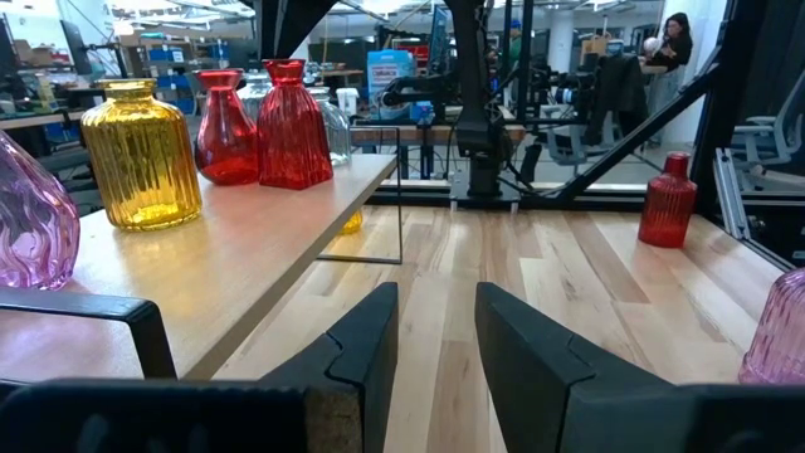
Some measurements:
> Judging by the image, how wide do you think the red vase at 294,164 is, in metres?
approximately 0.057 m
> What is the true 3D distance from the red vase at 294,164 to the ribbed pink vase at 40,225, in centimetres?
approximately 19.9 cm
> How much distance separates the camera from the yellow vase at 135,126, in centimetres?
approximately 24.9 cm
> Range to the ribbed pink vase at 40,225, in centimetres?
approximately 18.9 cm
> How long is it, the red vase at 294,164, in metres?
approximately 0.111 m
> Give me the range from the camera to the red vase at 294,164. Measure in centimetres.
approximately 36.5 cm
